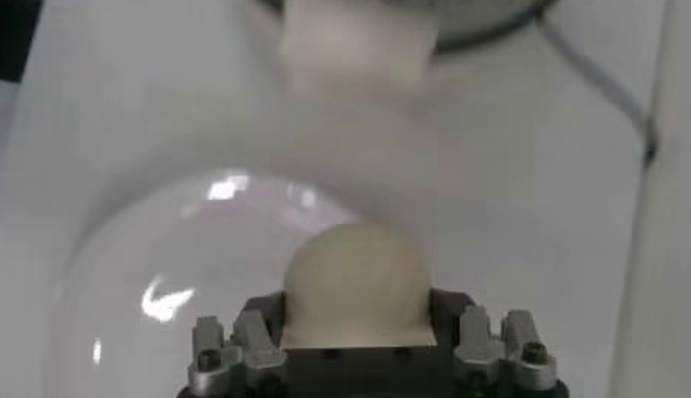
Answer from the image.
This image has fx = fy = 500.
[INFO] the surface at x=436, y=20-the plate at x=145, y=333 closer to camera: the surface at x=436, y=20
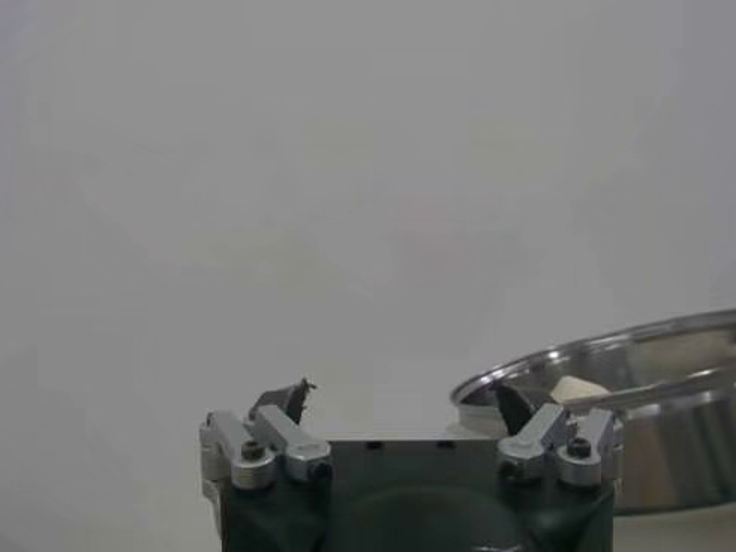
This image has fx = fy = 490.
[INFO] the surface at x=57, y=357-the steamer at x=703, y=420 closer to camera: the steamer at x=703, y=420
